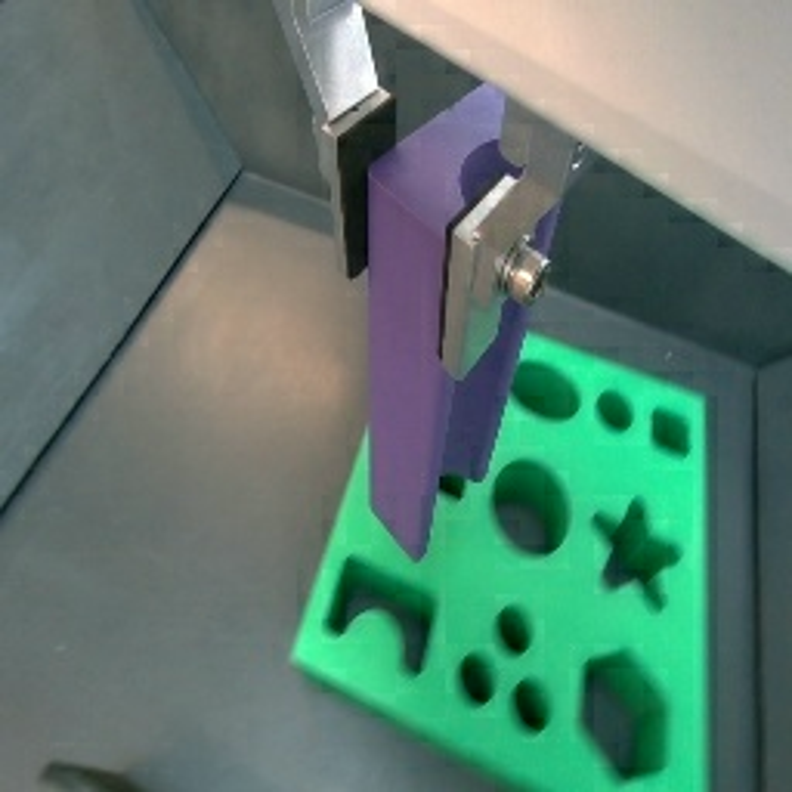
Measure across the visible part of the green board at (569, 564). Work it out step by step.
Real size ≈ 24.2 cm
Endpoints: (323, 564), (706, 564)
Apparent size = 706 − 323 = 383 px
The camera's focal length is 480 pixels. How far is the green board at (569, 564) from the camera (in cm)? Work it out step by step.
Distance from the camera = focal length × real size / apparent size = 480 × 24.2 / 383 = 30.3 cm
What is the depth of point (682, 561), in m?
0.303
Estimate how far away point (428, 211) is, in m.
0.126
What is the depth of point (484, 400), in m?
0.211
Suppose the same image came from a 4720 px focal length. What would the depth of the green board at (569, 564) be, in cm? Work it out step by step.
Distance from the camera = focal length × real size / apparent size = 4720 × 24.2 / 383 = 298.2 cm
